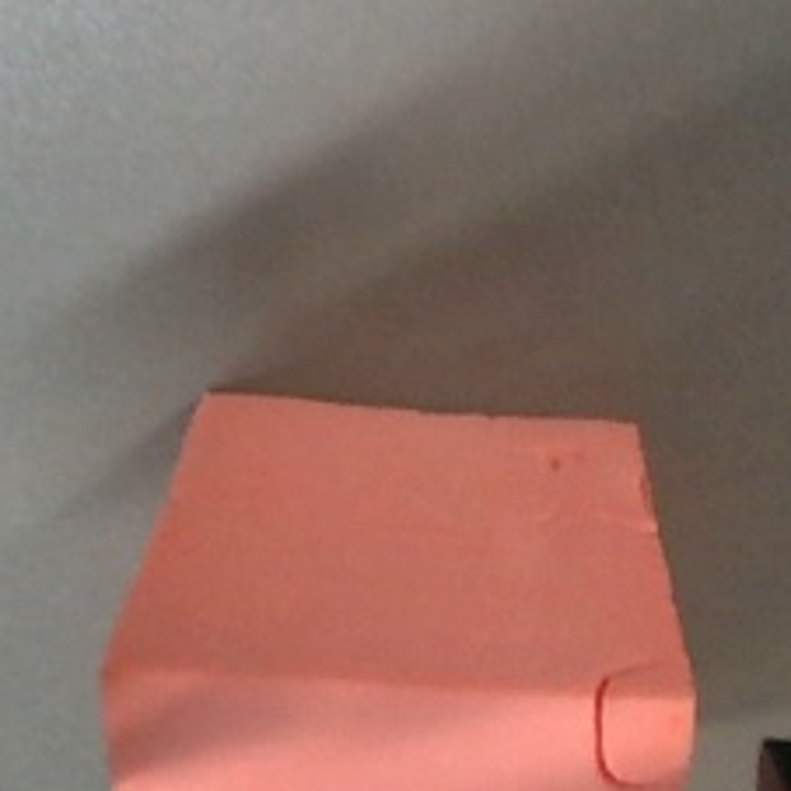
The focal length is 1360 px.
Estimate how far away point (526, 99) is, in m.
0.175
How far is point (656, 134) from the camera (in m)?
0.177
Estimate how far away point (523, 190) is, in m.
0.180
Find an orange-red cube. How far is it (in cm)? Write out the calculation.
Pixel: (393, 754)
Edge pixels: (103, 717), (689, 760)
Span in the image = sqrt((689 - 103)**2 + (760 - 717)**2) = 588 px
Actual span ~ 6.2 cm
Distance = focal length * actual span / span in the image = 1360 * 6.2 / 588 = 14.3 cm
